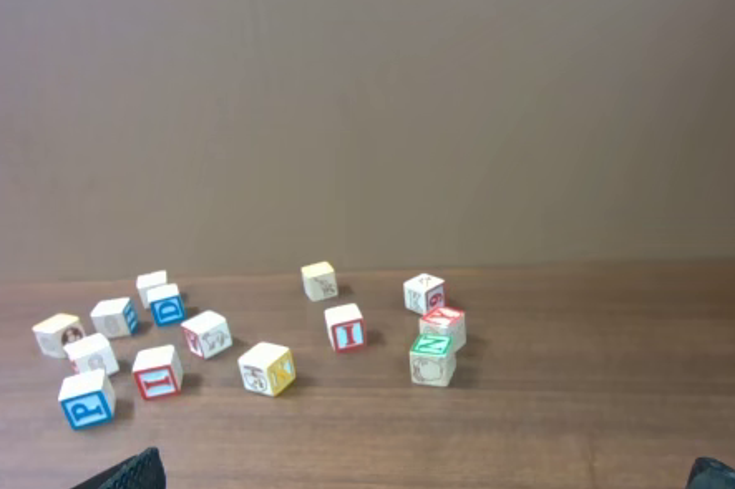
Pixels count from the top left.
How wide is the bird cube near [266, 363], for grasping purposes? Answer in a sentence.
In reality, the bird cube near [266, 363] is 4.2 cm wide.

Work out how far the bird cube near [266, 363] is from the red-faced cube near [347, 330]. Answer in a sentence.
Between the bird cube near [266, 363] and the red-faced cube near [347, 330], the distance is 8.2 cm.

How far into the scene is the cat cube near [155, 368], counting from the camera? Answer in a sentence.
Seen from the camera, the cat cube near [155, 368] lies at a depth of 43.0 cm.

